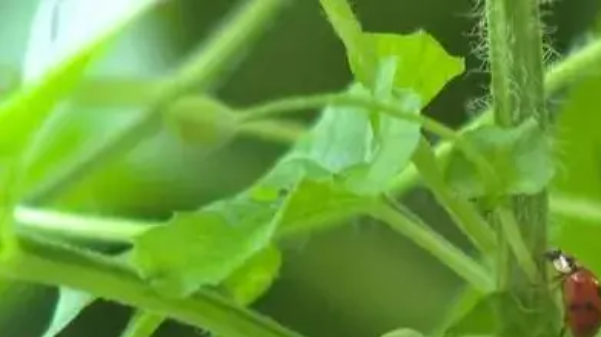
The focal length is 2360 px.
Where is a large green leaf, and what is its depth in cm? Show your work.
Pixel: (285, 197)
Endpoints: (152, 283), (417, 111)
Apparent size = √((417 - 152)² + (283 - 111)²) = 316 px
Physical size ≈ 2.2 cm
Distance = focal length × physical size / apparent size = 2360 × 2.2 / 316 = 16.4 cm
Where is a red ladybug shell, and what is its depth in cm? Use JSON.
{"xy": [583, 303], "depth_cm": 18.2}
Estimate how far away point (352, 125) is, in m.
0.177
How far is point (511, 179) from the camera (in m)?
0.172
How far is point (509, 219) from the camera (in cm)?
17.7
